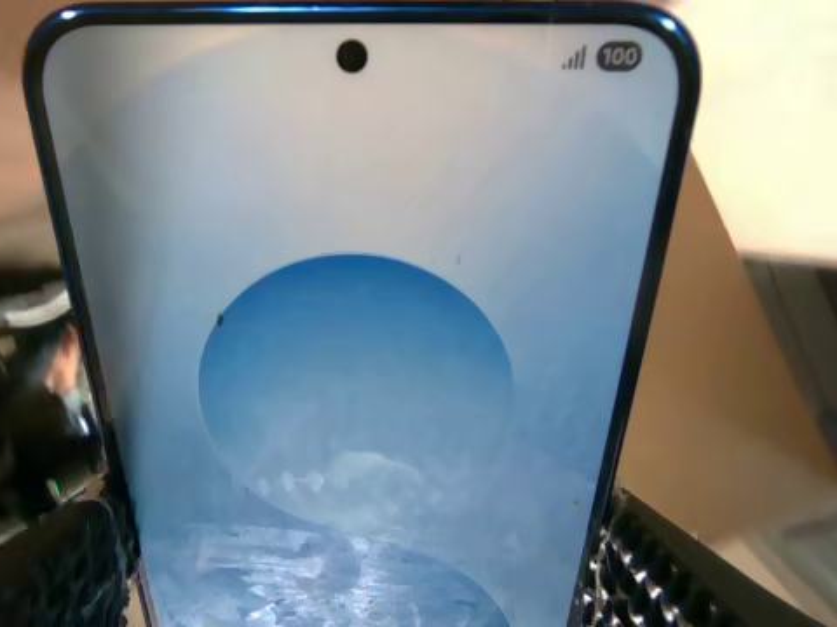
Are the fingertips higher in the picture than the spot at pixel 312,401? No.
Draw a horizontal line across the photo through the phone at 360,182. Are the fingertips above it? No.
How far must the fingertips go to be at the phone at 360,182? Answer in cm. 5.6 centimetres.
